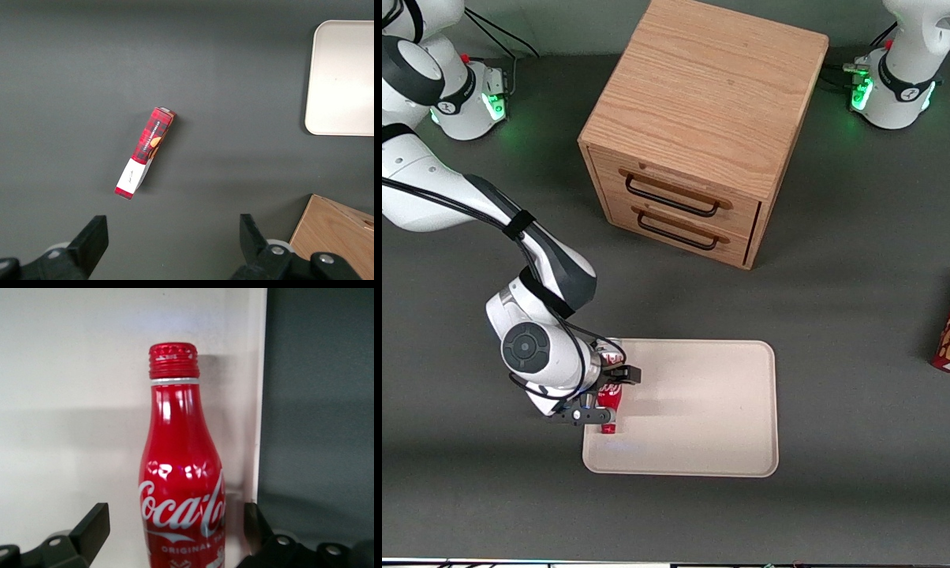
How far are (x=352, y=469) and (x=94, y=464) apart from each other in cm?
19.2

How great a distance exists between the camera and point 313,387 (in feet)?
0.493

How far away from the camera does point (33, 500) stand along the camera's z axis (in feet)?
0.682

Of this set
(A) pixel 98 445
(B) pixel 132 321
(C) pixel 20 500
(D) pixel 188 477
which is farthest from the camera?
(C) pixel 20 500

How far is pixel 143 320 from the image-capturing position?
16.4 cm

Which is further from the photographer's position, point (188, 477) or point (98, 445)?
point (98, 445)

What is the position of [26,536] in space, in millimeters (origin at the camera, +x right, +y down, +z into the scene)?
(-152, 103, 216)

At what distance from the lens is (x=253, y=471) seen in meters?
0.165

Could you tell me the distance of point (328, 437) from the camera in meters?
0.153

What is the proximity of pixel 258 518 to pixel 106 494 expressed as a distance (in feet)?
0.422

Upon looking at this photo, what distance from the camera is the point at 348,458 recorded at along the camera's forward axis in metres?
0.152

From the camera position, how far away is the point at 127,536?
0.194 metres

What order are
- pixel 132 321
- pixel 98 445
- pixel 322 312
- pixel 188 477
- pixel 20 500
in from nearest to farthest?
pixel 188 477 → pixel 322 312 → pixel 132 321 → pixel 98 445 → pixel 20 500

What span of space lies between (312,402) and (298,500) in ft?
0.233

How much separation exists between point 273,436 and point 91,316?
16.0 cm

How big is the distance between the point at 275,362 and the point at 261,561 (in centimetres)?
12.2

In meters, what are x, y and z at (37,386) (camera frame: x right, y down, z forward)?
(-0.123, -0.035, 0.189)

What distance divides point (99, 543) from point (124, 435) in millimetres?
80

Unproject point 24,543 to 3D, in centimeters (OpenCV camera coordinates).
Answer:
(-15.5, 11.0, 21.8)

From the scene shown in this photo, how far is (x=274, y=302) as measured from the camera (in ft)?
0.483

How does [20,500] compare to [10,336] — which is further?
[20,500]

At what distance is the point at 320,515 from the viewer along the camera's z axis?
16.1 cm

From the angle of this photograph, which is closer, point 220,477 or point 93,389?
point 220,477
